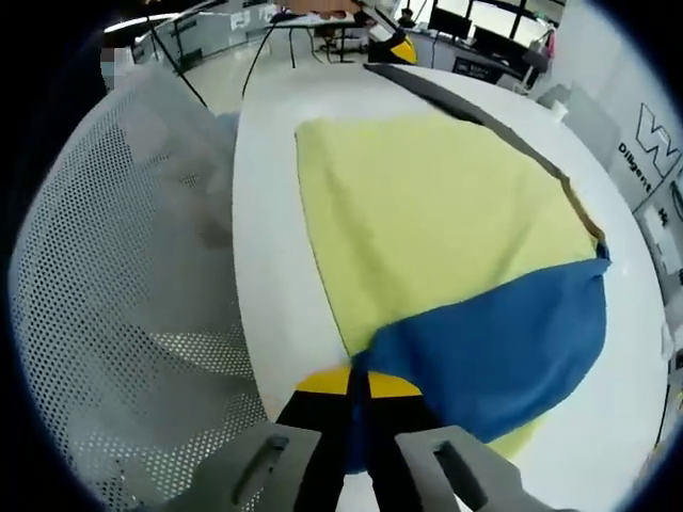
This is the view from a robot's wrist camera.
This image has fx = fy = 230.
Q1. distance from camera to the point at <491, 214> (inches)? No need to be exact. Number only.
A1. 7

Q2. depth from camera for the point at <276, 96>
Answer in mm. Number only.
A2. 266

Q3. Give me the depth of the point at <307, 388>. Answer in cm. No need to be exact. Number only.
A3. 9

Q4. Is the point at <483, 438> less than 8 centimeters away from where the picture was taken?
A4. nope

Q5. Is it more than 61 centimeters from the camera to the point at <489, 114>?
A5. nope

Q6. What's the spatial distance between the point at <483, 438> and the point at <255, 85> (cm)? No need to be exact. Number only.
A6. 58

